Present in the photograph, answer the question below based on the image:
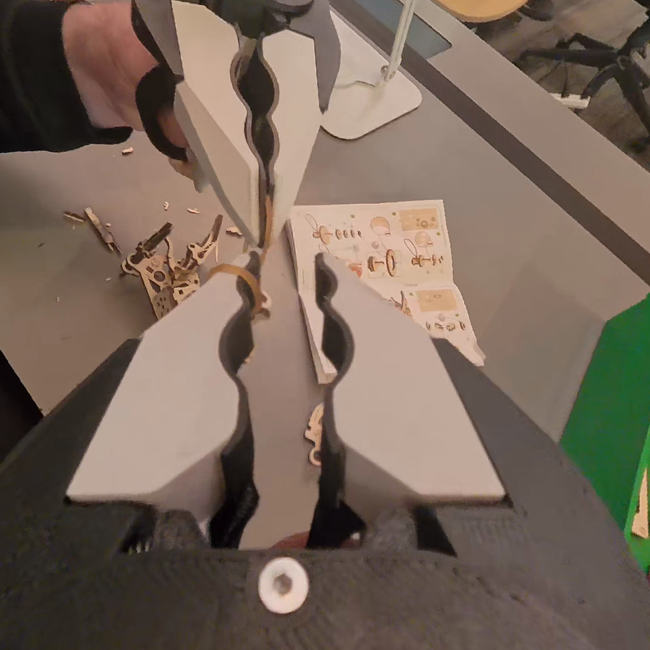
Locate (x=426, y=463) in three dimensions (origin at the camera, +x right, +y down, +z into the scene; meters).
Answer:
(0.016, 0.022, 0.072)

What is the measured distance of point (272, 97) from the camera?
0.164 metres

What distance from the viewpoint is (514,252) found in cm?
48.0

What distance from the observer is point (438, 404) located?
0.082m

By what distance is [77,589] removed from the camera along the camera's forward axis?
0.160 feet

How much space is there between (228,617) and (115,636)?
0.012m

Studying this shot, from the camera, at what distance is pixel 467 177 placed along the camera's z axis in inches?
20.02

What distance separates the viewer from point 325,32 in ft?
0.600

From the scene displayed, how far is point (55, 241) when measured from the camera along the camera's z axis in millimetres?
335

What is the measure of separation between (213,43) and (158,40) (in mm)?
21

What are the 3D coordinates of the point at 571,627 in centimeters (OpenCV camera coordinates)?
(2.7, 3.3, 5.2)

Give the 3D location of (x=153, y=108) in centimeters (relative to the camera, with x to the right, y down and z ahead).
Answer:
(-7.3, -9.2, 16.5)

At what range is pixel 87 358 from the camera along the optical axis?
309mm

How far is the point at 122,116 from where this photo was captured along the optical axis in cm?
23.6
